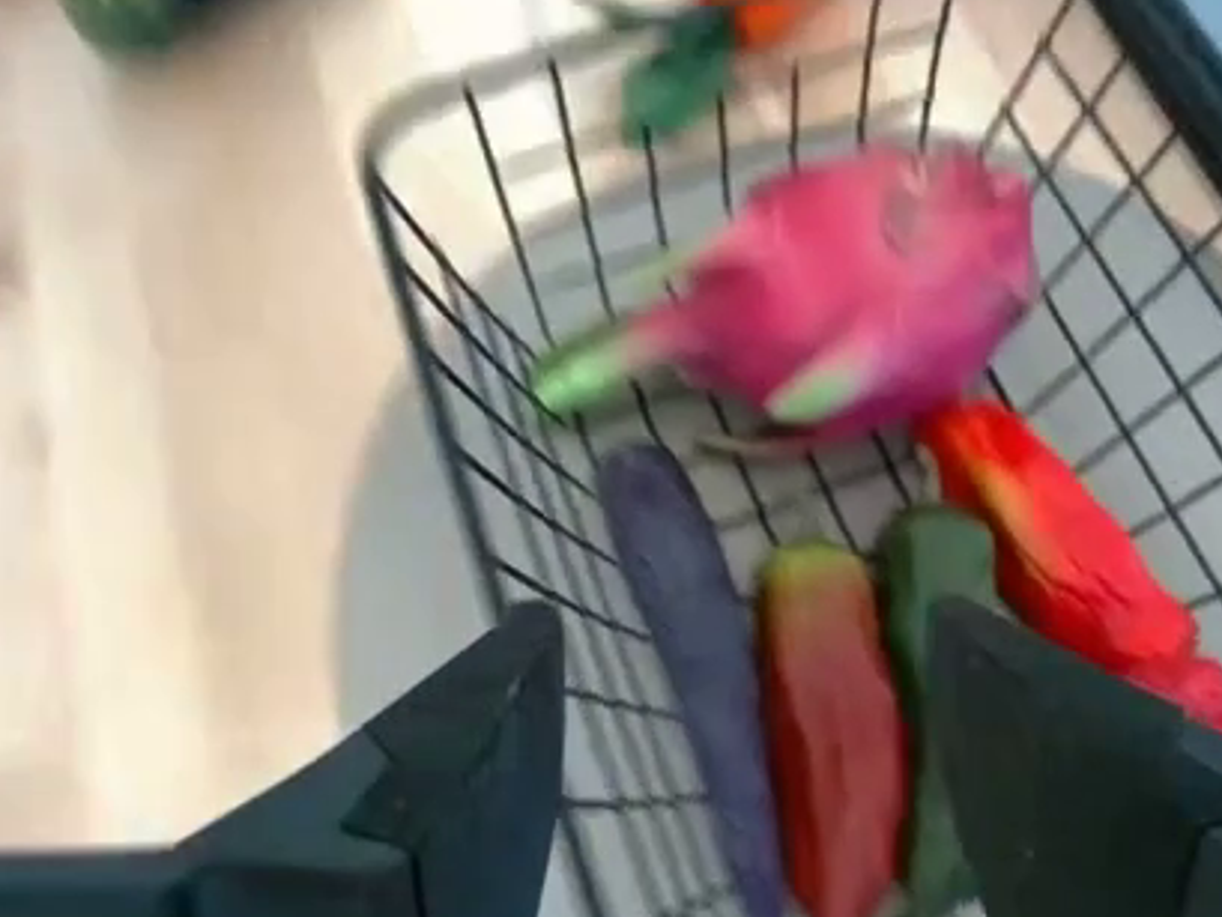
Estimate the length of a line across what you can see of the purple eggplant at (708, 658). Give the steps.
True size ~ 14.0 cm
Endpoints: (632, 446), (782, 862)
Size in the image = sqrt((782 - 632)**2 + (862 - 446)**2) = 442 px
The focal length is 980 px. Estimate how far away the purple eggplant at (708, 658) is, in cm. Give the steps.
Distance = focal length * true size / size in the image = 980 * 14.0 / 442 = 31.0 cm
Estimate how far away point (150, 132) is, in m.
0.44
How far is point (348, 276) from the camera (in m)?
0.40
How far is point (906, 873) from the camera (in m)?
0.28
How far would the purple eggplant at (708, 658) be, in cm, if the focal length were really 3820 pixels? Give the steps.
Distance = focal length * true size / size in the image = 3820 * 14.0 / 442 = 121.0 cm
